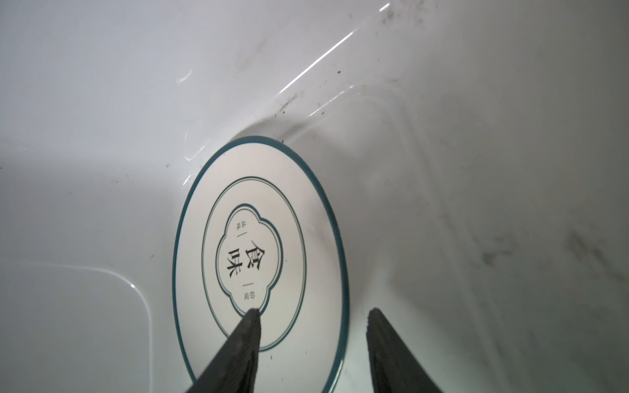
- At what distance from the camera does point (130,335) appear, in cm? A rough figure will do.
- Somewhere near 18 centimetres.
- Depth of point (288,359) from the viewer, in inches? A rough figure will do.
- Somewhere near 5 inches.
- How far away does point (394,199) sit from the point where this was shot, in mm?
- Maybe 110 millimetres.
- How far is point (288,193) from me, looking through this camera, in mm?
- 145 millimetres from the camera.
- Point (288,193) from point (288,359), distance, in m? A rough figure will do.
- I'd say 0.09 metres.
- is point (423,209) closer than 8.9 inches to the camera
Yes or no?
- Yes
